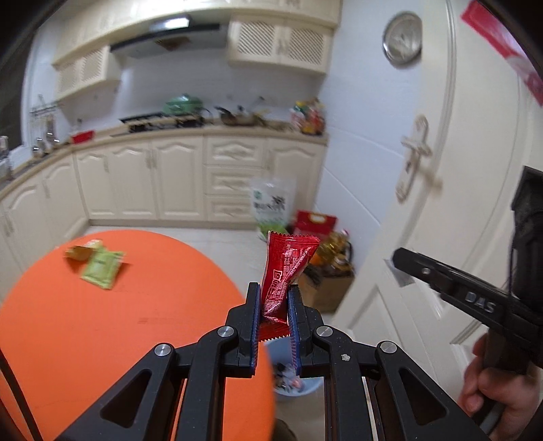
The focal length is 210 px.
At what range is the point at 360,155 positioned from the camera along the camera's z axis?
3.279 ft

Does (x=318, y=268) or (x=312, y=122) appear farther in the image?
(x=312, y=122)

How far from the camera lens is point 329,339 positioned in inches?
2.94

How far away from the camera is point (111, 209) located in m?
1.527

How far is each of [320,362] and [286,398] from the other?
0.955 metres

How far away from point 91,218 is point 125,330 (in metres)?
2.000

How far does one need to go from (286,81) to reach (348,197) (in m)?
1.206

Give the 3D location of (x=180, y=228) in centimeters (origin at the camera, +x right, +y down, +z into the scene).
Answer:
(-75.4, -6.2, 163.9)

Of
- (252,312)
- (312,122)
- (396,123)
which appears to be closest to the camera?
(252,312)

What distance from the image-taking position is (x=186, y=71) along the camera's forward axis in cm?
137.7

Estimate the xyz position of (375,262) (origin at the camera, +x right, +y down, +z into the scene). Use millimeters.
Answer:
(313, 80, 617)

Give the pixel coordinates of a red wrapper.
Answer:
(287, 271)

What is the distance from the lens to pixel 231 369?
6.6 centimetres

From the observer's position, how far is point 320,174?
1484 mm

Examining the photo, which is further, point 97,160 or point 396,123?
point 97,160

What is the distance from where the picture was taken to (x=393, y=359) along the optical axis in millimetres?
62

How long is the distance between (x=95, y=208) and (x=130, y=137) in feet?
2.695

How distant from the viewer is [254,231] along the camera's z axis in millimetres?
1749
